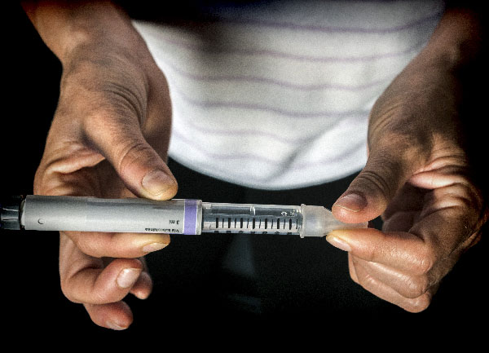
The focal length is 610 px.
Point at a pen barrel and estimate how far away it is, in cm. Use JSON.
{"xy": [112, 214], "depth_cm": 28.0}
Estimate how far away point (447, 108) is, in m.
0.31
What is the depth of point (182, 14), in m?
0.32
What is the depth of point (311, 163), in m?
0.37
